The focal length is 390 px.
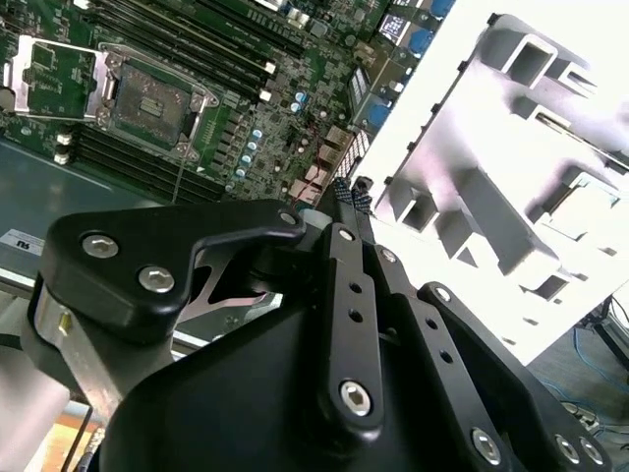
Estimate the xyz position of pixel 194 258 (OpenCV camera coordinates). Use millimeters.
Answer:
(-25, 5, 83)

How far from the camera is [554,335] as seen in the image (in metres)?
0.489

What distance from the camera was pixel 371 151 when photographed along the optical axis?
0.196 m

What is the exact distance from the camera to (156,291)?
70mm

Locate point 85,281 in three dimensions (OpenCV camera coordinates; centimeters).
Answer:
(-4.0, 0.8, 6.8)

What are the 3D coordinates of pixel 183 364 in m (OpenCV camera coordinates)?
(-0.021, 0.021, 0.064)

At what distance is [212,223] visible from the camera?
9.6cm

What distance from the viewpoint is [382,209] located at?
400 millimetres

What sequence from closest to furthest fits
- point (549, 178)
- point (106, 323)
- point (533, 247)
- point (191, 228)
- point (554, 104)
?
point (106, 323) < point (191, 228) < point (533, 247) < point (554, 104) < point (549, 178)

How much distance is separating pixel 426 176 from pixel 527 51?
0.424 ft

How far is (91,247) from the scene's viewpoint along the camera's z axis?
0.073m

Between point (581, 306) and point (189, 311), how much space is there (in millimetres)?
515

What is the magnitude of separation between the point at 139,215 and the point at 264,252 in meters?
0.034

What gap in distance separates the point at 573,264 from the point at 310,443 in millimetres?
473

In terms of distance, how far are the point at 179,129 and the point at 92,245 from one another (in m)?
0.295

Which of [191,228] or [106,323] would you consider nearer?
[106,323]

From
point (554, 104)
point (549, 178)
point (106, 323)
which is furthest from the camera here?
point (549, 178)

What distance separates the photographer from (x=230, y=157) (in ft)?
1.174

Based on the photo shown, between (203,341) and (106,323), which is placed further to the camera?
(203,341)

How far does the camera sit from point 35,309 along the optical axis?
0.267ft

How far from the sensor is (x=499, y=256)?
28.4cm

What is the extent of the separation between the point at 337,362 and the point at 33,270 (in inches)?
10.90

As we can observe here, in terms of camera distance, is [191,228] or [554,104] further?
[554,104]
